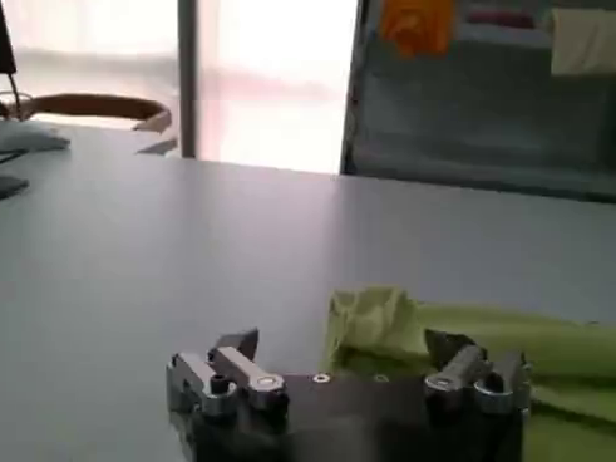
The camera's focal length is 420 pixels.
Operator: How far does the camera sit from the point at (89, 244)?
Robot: About 0.362 metres.
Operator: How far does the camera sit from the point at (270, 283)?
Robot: About 0.323 metres.
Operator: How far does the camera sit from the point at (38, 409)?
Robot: About 0.193 metres.
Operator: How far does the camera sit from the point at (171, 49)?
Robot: About 1.773 metres.
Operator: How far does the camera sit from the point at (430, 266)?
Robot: About 0.374 metres.
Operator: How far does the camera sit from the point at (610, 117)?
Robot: About 1.425 metres.
